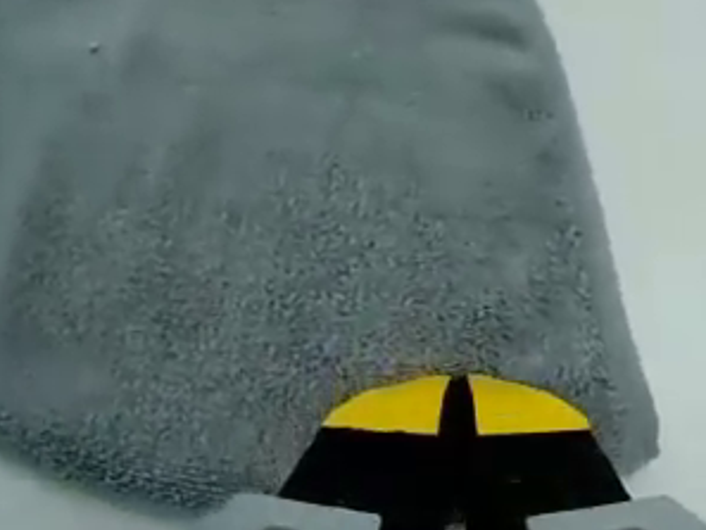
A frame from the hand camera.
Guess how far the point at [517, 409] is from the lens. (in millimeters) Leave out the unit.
95

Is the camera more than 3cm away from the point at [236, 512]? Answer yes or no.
Yes

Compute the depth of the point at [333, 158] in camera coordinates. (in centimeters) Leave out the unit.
14.3

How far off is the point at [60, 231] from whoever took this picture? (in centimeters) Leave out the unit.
14.0

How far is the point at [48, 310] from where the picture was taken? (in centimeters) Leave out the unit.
13.2

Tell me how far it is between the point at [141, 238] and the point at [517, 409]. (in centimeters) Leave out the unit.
10.9

